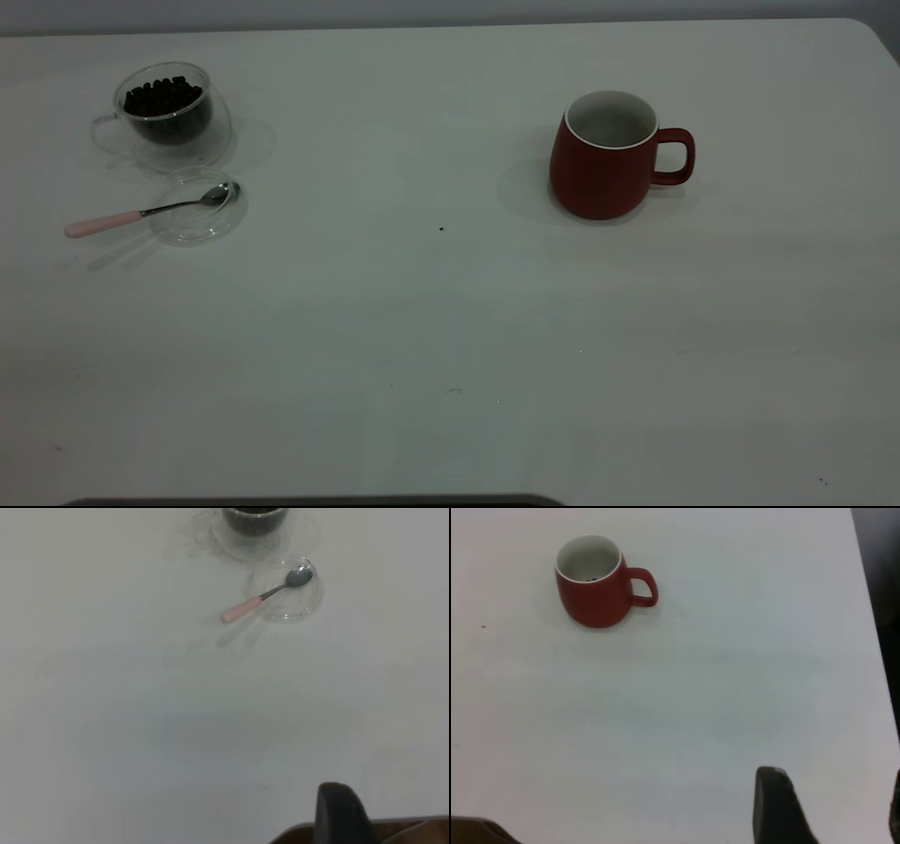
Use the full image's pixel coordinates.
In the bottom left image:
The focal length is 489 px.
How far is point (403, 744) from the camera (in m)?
0.491
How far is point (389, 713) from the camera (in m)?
0.505
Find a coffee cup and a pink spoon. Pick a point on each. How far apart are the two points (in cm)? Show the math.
Coffee cup: pixel (255, 524), depth ~ 54.3 cm
Pink spoon: pixel (266, 597), depth ~ 56.3 cm
Offset in the image plane ~ 7.7 cm
Depth offset = 56.3 - 54.3 = 2.0 cm
Distance = sqrt(offset in the image plane**2 + depth offset**2) = sqrt(7.7**2 + 2.0**2) = 8.0 cm
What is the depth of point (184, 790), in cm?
47.3
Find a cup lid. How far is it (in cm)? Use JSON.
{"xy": [298, 605], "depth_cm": 56.0}
